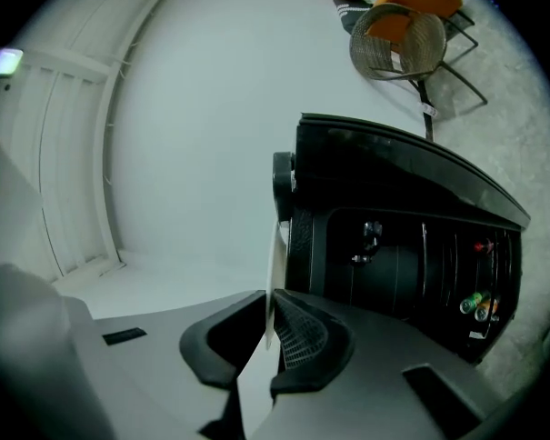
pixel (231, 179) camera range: 0.705 m
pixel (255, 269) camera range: 0.821 m
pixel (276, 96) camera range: 0.579 m
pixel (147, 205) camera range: 0.792 m
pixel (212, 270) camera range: 0.857 m
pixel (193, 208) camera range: 0.764 m
